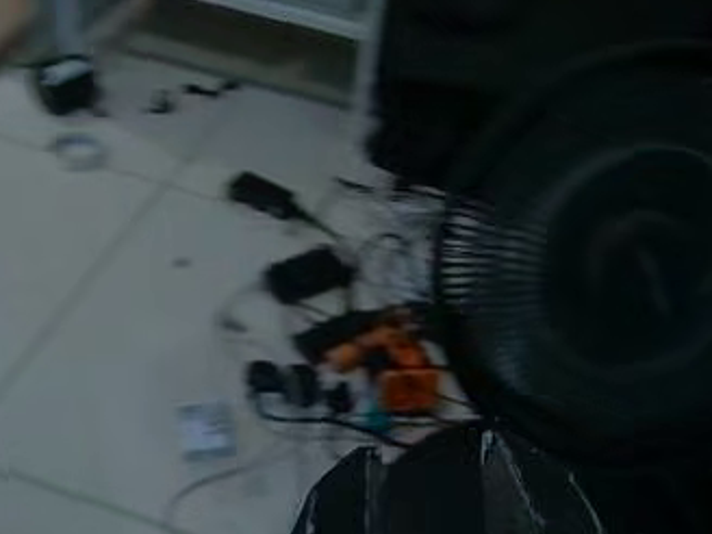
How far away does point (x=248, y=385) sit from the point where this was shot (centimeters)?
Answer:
113.3 centimeters.
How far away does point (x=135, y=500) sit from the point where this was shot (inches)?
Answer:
Depth: 39.7 inches.
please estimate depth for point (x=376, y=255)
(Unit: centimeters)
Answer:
Roughly 135.2 centimeters from the viewpoint.
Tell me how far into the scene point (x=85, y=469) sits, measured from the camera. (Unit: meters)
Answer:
1.033 meters.
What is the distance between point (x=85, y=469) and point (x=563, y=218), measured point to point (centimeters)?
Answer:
About 66.7 centimeters, straight-line.
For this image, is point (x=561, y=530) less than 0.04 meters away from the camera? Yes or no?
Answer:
no
